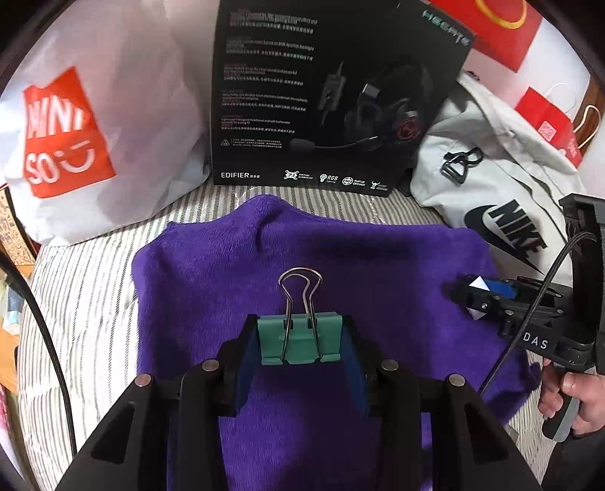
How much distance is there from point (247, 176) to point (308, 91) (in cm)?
10.7

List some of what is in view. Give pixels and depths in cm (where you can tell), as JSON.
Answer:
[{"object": "striped bedcover", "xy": [87, 287]}, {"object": "purple towel", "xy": [212, 272], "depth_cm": 15.2}, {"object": "green binder clip", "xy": [301, 342], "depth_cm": 11.1}]

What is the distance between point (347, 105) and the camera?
0.162m

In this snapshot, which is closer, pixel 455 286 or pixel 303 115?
pixel 303 115

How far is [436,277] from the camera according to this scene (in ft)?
0.683

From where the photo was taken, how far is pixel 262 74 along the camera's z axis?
0.431 ft

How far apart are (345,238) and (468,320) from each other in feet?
0.541

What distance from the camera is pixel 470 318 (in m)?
0.194

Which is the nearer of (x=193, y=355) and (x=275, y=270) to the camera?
(x=193, y=355)

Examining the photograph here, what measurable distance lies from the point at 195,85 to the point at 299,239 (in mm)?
152

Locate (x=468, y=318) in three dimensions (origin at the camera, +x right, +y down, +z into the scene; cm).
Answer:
(17.9, 6.0, 19.3)

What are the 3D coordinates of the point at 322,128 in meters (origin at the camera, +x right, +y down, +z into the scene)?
(0.021, -0.120, 0.183)

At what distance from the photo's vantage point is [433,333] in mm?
178

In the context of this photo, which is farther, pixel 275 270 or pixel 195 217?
pixel 195 217

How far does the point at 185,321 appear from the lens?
0.458 ft

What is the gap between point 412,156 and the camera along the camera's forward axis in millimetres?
216

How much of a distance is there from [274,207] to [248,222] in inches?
0.94

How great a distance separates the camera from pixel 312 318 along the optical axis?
11.1 centimetres
